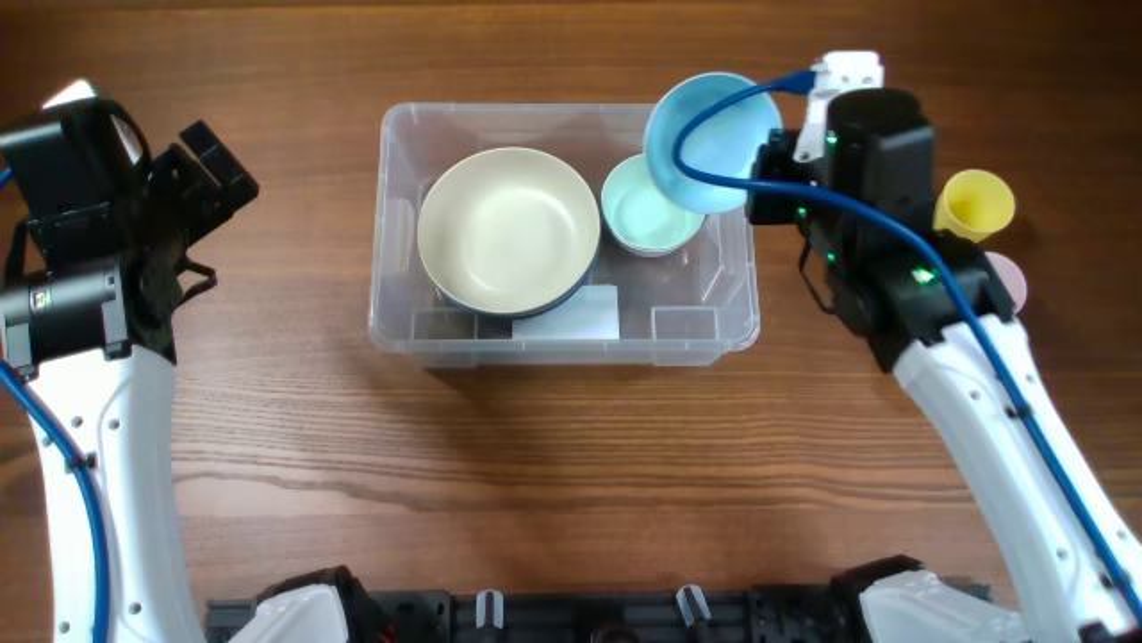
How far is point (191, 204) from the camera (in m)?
0.60
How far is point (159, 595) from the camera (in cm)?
40.3
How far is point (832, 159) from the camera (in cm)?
52.8
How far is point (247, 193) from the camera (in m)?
0.63
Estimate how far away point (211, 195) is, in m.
0.60
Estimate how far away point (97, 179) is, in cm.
47.8
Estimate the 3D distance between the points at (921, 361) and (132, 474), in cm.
43.7
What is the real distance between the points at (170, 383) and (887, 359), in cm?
43.1
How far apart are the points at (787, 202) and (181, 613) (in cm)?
49.2
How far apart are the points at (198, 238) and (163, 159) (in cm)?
6.2
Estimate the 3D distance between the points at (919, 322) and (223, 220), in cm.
49.1
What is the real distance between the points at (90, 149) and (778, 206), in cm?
47.8
